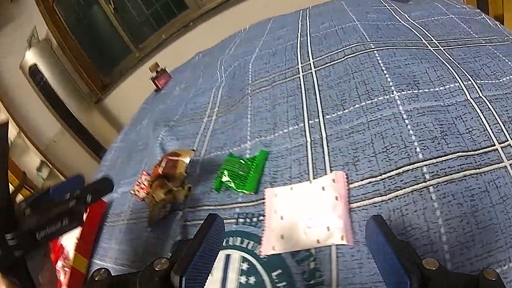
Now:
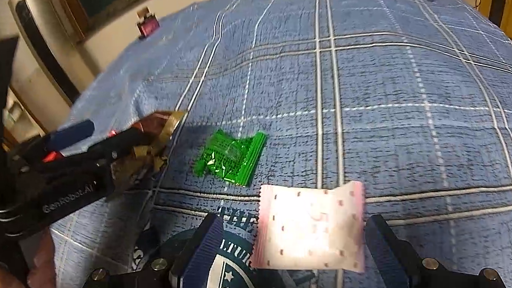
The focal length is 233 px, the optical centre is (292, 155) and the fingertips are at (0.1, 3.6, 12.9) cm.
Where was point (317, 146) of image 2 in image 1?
[307, 151]
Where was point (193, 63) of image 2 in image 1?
[205, 105]
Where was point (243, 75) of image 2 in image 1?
[245, 107]
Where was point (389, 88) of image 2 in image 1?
[361, 90]
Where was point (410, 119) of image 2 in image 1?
[381, 110]
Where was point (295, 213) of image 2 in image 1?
[291, 204]
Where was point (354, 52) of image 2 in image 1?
[330, 68]
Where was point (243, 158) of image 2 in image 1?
[250, 171]
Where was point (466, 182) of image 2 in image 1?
[441, 151]
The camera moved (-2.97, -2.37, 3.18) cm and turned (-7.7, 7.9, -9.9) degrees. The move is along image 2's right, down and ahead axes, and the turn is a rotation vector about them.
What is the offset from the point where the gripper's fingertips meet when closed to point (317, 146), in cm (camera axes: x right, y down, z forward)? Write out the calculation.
Same point in image 1: (307, 151)
Lens distortion: small
Without the rotation = (307, 151) rotated by (7.7, -7.9, 9.9) degrees = (278, 119)
Parallax in x = 278 − 317 = -39 px
Pixels from centre = 278 − 292 = -14 px
Depth = (focal length × move right − pixels from centre × move ahead) / parallax = (233 × (-2.97) − (-14) × 3.18) / (-39) = (-692.01 − (-44.52)) / (-39) = -647.49 / (-39) = 16.6 cm
Right of the camera = (x − centre x) × depth / focal length = (317 − 292) × 16.6 / 233 = 1.8 cm
Down from the camera = (y − centre y) × depth / focal length = (146 − 155) × 16.6 / 233 = -0.6 cm
Offset = (right, down, depth) − fingertips = (1.8, -0.6, 16.6) − (0.1, 3.6, 12.9) = (1.7, -4.2, 3.7) cm
Between the fingers? no
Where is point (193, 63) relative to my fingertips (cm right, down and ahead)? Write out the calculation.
Same point in image 1: (205, 105)
Lens distortion: too large to triangulate
Depth ≈ 26.7 cm
Right of the camera ≈ -13.0 cm
Down from the camera ≈ -12.1 cm
Offset = (right, down, depth) − fingertips = (-13.0, -12.1, 26.7) − (0.1, 3.6, 12.9) = (-13.1, -15.7, 13.8) cm
Between the fingers? no
